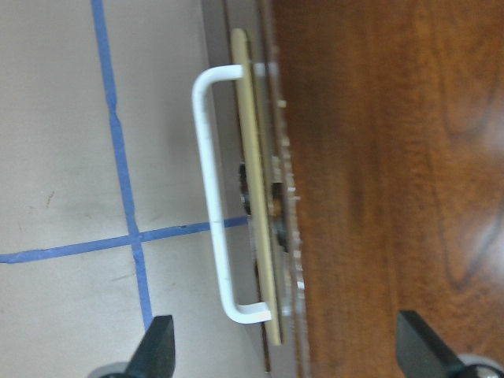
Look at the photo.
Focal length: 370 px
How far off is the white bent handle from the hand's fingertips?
8.5 centimetres
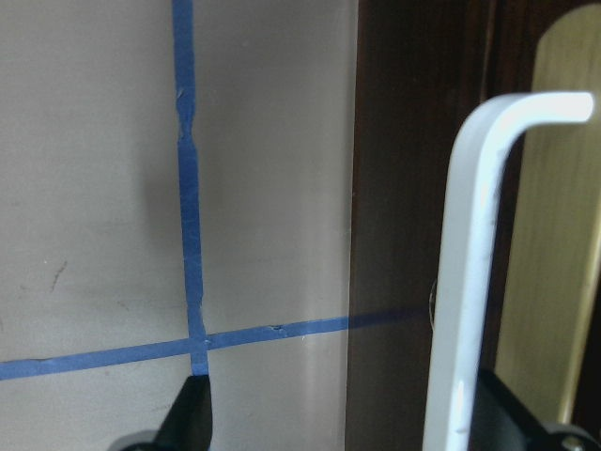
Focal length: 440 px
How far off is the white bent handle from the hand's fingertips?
10.3 centimetres
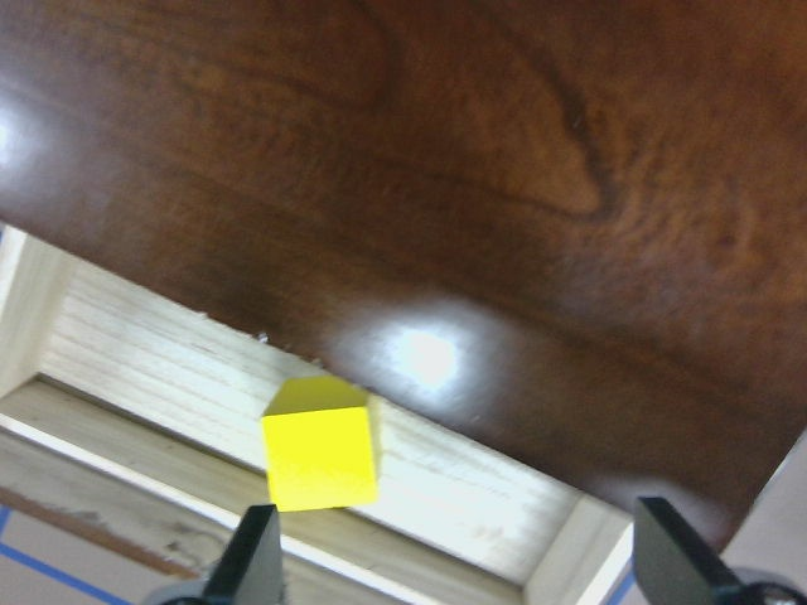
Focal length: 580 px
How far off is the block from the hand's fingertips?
12.4 centimetres
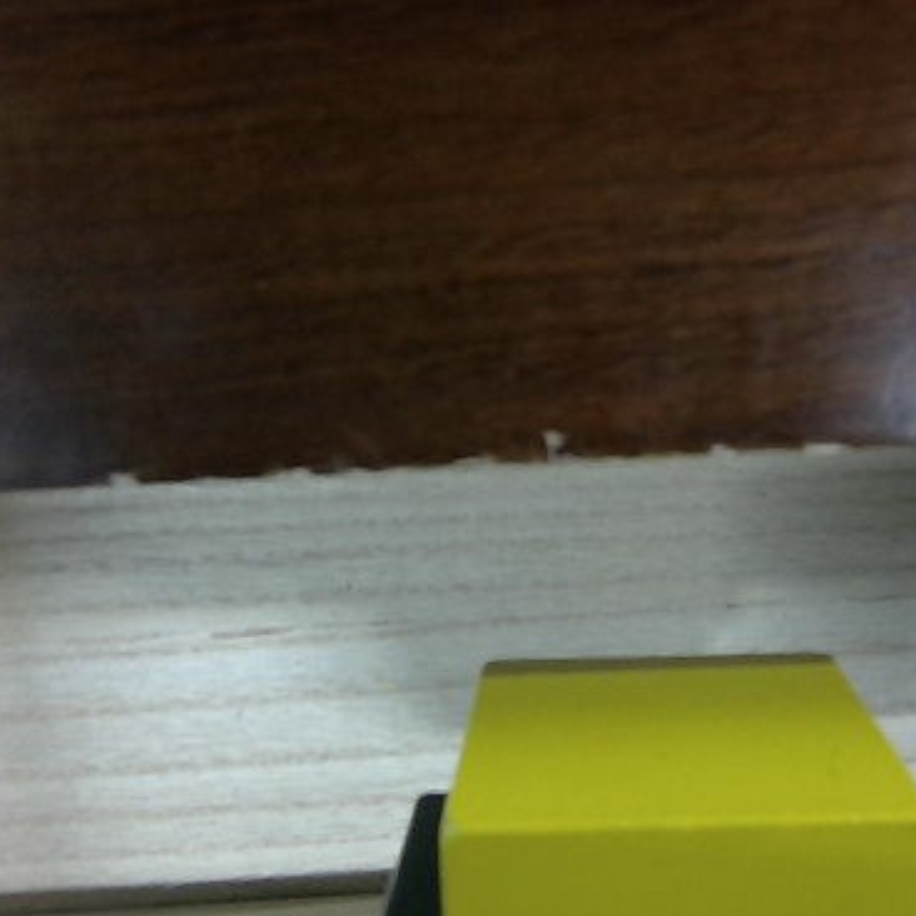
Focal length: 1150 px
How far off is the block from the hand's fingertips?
5.0 centimetres
